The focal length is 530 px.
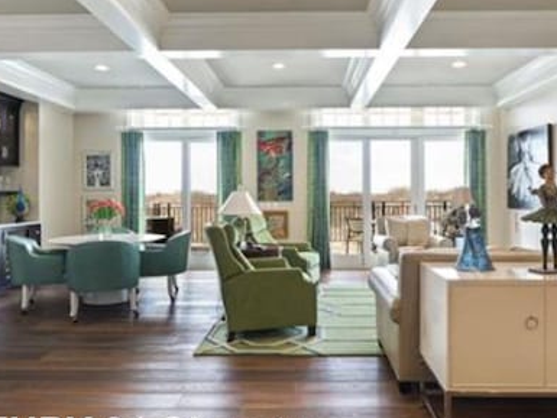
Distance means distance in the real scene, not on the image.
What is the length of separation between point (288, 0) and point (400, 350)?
9.62ft

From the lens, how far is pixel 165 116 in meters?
8.58

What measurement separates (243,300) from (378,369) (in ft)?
4.11

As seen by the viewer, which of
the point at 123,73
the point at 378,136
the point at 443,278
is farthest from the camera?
the point at 378,136

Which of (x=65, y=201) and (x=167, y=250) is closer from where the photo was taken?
(x=167, y=250)

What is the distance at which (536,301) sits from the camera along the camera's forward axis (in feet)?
8.23

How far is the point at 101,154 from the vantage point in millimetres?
8784

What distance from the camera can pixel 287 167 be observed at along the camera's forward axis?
335 inches

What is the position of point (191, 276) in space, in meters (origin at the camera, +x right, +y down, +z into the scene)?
(-1.26, 0.99, 7.82)

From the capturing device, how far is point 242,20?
4.71 m

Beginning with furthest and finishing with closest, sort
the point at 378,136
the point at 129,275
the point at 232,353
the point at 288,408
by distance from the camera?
1. the point at 378,136
2. the point at 129,275
3. the point at 232,353
4. the point at 288,408

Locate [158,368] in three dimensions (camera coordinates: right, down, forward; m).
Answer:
(-0.84, 1.12, 3.82)

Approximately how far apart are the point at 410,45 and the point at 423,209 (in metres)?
4.19

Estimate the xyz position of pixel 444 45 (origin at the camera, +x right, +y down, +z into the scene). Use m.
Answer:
(1.53, -1.51, 4.73)

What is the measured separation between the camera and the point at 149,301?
6109 mm

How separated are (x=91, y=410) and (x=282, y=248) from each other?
3350 mm

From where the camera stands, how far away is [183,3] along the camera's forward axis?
447cm

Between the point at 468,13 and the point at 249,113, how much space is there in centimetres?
444

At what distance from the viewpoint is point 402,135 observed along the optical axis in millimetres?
8482

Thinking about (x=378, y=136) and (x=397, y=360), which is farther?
(x=378, y=136)

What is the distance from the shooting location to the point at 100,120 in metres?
8.77

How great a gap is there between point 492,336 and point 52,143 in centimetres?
739
